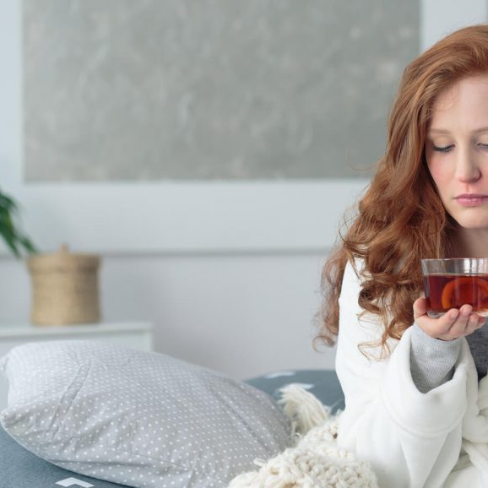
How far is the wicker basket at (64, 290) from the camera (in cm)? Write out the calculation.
Edges: (64, 245), (64, 325)
True size ≈ 24.9 cm
Size in the image = 325 − 245 = 80 px
Focal length ≈ 1010 px
Distance = focal length × true size / size in the image = 1010 × 24.9 / 80 = 314.4 cm
